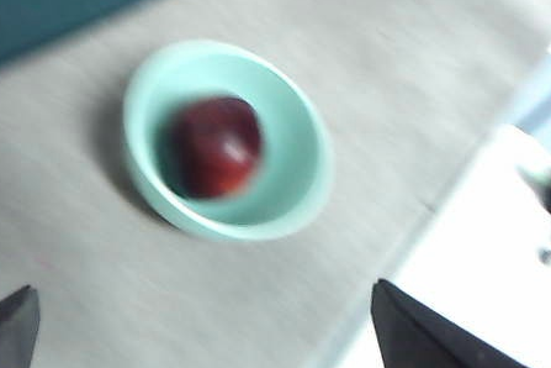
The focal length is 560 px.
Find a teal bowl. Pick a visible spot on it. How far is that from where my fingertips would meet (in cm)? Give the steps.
Where the fingertips would meet: pixel (212, 298), depth ~ 12.3 cm
Teal bowl: pixel (285, 196), depth ~ 33.1 cm
Ahead = object depth - fingertip depth = 33.1 - 12.3 = 20.8 cm
Right of the fingertips ~ 4.5 cm
Down from the fingertips ~ -1.0 cm
Distance = sqrt(ahead**2 + right**2 + down**2) = sqrt(20.8**2 + 4.5**2 + (-1.0)**2) = 21.3 cm
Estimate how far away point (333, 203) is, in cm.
38.8
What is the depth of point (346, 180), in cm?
40.1
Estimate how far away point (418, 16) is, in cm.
52.1
